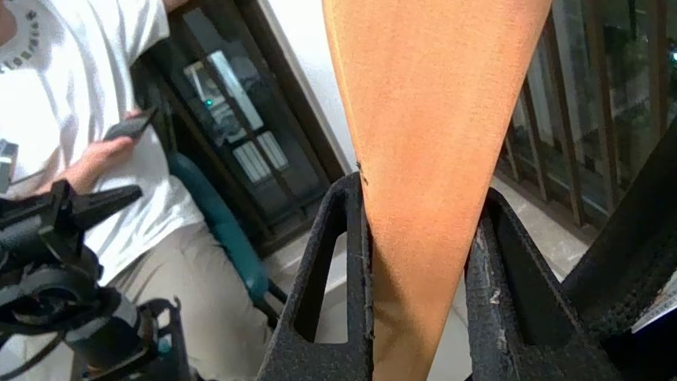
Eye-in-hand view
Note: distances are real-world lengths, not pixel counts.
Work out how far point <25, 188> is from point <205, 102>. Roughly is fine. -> 0.5 meters
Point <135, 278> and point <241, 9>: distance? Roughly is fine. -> 0.7 meters
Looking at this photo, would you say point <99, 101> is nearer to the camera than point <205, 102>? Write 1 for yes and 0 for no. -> 1
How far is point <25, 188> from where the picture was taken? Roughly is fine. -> 1.0 meters
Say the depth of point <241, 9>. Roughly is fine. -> 1.3 meters
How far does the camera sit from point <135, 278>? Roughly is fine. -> 1.1 meters
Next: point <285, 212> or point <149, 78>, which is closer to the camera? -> Point <149, 78>
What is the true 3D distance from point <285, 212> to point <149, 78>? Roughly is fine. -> 0.6 meters
